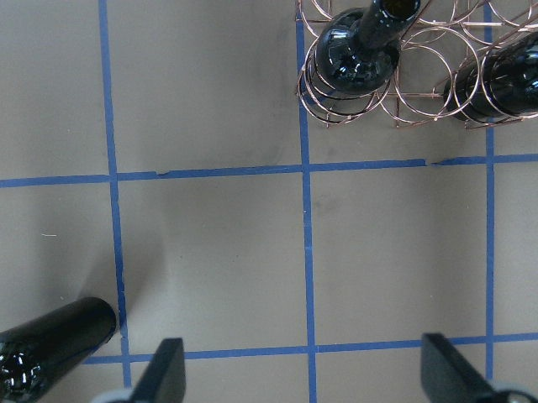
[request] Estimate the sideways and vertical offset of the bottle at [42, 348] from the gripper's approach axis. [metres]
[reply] Left 0.223m and down 0.095m
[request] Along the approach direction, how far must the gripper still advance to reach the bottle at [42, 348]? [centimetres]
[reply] ~18.9cm
